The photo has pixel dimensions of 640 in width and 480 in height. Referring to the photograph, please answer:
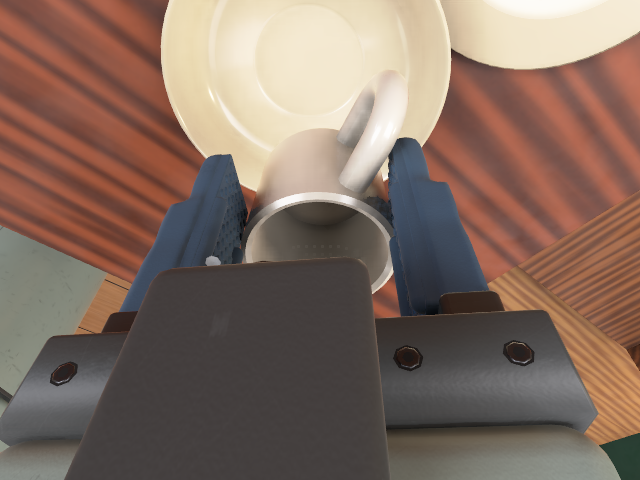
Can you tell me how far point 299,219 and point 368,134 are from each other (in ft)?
0.278

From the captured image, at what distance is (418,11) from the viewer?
245 mm

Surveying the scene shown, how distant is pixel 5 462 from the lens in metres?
0.062

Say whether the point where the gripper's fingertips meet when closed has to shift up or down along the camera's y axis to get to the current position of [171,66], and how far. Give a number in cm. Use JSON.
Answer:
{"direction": "up", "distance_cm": 8.5}

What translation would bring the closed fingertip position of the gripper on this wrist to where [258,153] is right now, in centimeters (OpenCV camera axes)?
(-4.6, -4.5, 16.6)

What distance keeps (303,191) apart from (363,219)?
64 mm

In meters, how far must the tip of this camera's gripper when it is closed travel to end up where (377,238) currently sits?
0.040

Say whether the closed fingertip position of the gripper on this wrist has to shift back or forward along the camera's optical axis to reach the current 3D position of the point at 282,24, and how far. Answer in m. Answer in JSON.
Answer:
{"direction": "forward", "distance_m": 0.118}

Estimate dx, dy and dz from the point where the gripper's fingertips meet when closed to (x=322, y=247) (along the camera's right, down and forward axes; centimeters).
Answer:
(0.4, 2.7, 4.0)

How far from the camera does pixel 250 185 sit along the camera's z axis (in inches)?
12.22

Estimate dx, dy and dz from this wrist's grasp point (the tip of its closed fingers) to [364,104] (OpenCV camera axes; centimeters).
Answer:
(1.9, -2.7, -0.4)

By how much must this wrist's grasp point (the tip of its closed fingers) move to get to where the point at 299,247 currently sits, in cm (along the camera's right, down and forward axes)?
(-0.7, 2.7, 3.7)

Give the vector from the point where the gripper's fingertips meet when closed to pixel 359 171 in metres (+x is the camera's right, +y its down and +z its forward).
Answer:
(0.016, 0.001, -0.021)

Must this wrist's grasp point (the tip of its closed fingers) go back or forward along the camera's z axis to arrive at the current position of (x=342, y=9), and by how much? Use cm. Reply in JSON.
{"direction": "forward", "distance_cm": 11.0}

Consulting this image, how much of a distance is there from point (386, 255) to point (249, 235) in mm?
53

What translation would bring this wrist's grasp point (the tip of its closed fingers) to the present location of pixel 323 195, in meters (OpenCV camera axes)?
(0.004, 0.009, -0.020)

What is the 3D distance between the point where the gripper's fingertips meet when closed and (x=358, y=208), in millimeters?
27

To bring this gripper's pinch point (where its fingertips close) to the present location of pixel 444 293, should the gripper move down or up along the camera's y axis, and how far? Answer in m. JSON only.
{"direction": "down", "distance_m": 0.035}

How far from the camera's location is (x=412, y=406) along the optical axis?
0.203ft

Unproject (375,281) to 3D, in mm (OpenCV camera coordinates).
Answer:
(22, 17, 164)
